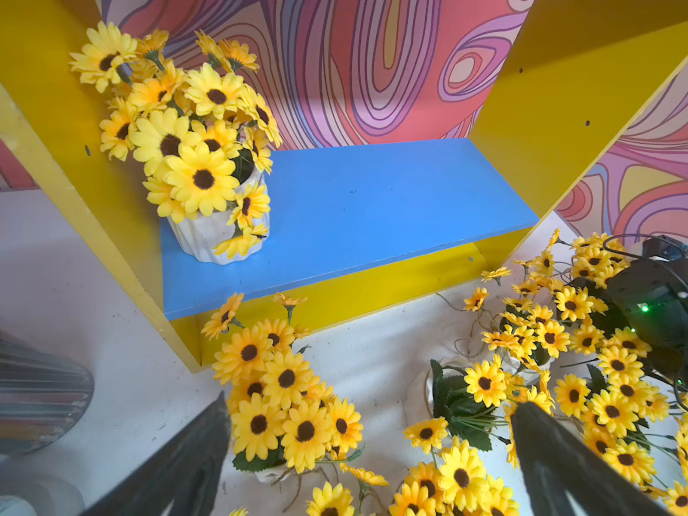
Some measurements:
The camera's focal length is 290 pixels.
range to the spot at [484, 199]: 42 centimeters.
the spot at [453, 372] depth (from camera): 34 centimeters.
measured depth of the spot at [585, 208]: 67 centimeters.
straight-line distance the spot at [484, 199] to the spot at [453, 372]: 24 centimeters.
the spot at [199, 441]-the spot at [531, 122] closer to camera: The spot at [199, 441].
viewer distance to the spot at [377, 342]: 43 centimeters.
